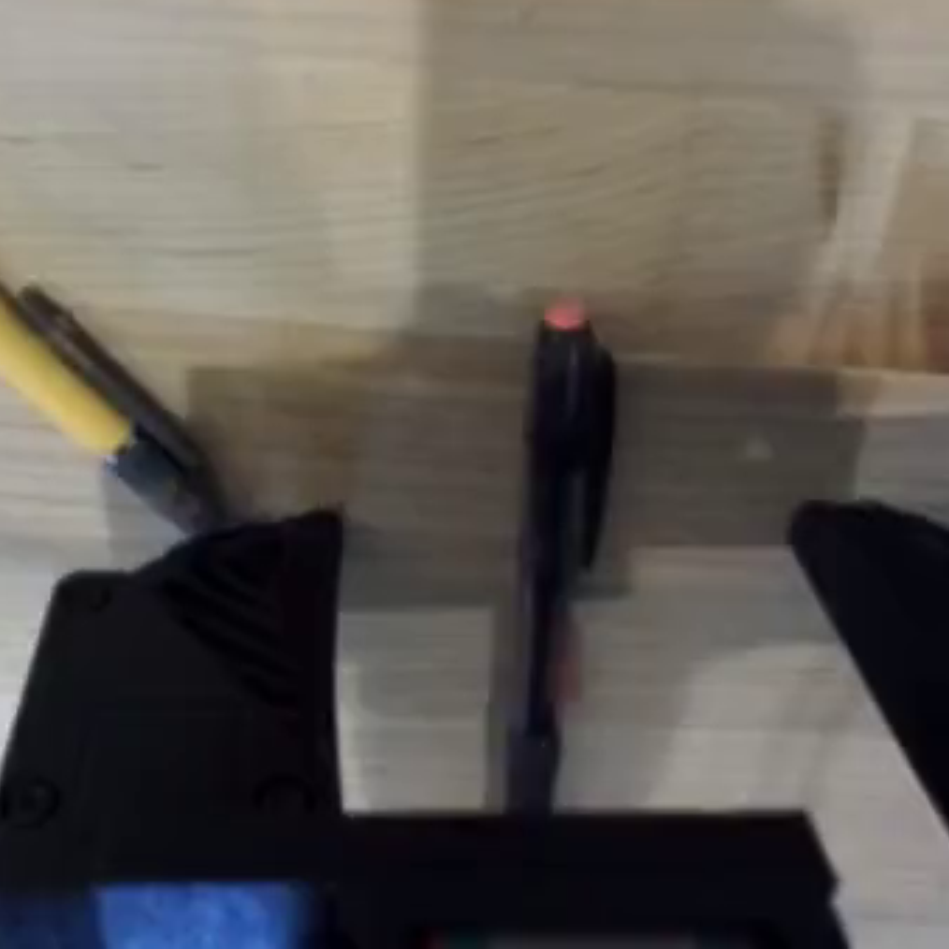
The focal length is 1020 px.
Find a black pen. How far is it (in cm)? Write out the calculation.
Position in the image: (571, 428)
Edges: (521, 555), (591, 560)
Size in pixels = √((591 − 521)² + (560 − 555)²) = 70 px
True size ≈ 1.4 cm
Depth = focal length × true size ÷ size in pixels = 1020 × 1.4 ÷ 70 = 20.4 cm
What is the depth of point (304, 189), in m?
0.17
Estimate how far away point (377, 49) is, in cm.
16.5
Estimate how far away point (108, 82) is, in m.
0.17
